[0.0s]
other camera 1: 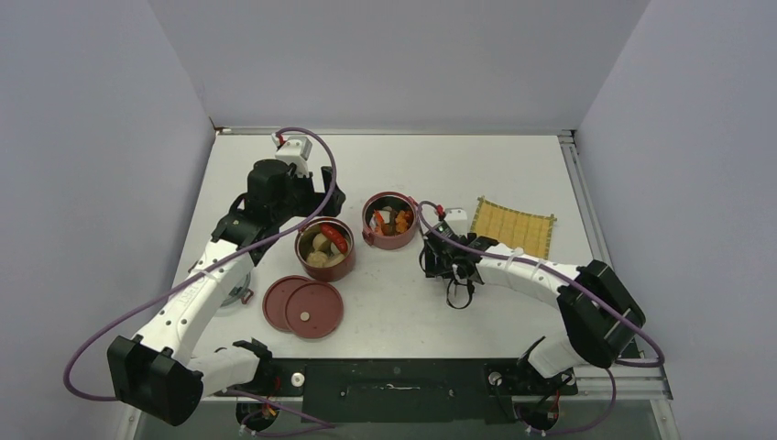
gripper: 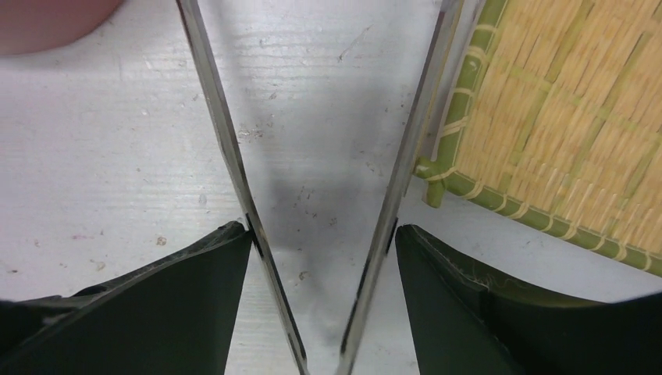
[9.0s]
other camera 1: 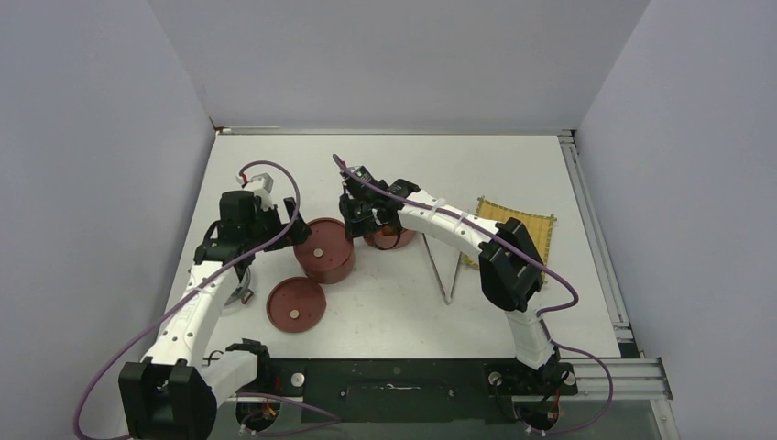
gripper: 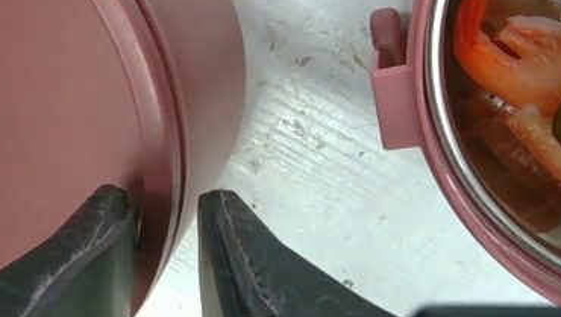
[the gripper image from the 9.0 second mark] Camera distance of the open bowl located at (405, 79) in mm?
About 161 millimeters from the camera.
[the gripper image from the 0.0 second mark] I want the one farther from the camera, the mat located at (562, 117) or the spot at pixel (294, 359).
I'd go with the spot at pixel (294, 359).
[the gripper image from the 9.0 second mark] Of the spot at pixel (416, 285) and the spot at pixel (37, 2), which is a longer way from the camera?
That would be the spot at pixel (416, 285).
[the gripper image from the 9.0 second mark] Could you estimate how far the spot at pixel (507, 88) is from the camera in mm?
It's about 198 millimeters away.
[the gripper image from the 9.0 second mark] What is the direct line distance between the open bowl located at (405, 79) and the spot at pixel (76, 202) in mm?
That's roughly 84 millimeters.
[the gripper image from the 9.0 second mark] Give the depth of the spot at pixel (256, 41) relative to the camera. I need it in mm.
Roughly 229 millimeters.
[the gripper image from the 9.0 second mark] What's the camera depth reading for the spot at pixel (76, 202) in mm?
154 millimeters from the camera.
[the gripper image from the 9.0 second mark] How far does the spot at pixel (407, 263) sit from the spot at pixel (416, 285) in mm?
Approximately 10 millimeters.
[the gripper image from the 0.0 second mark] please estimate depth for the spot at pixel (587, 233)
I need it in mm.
Maybe 175 millimeters.
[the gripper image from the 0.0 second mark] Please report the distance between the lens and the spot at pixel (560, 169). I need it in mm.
About 169 millimeters.
